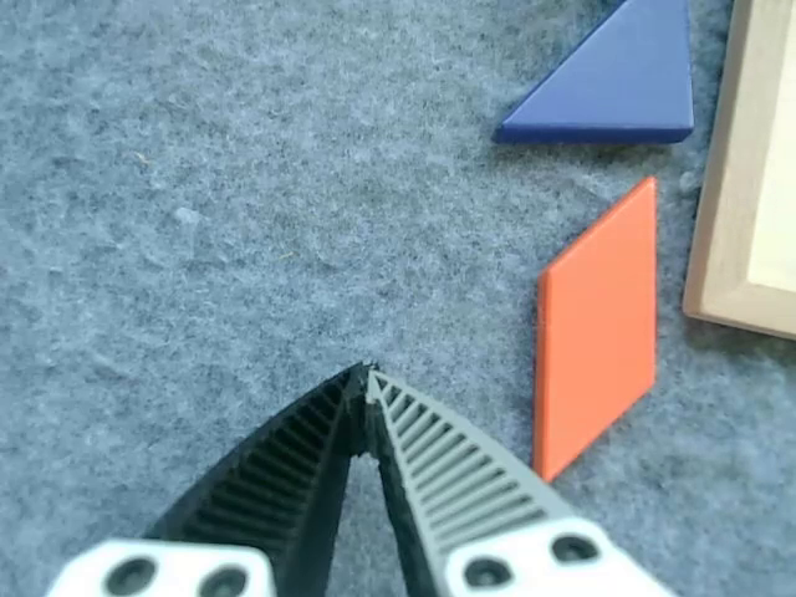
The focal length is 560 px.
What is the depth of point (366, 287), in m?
0.136
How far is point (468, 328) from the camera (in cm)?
13.5
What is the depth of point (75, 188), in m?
0.138
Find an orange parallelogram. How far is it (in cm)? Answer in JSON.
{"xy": [596, 328], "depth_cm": 12.7}
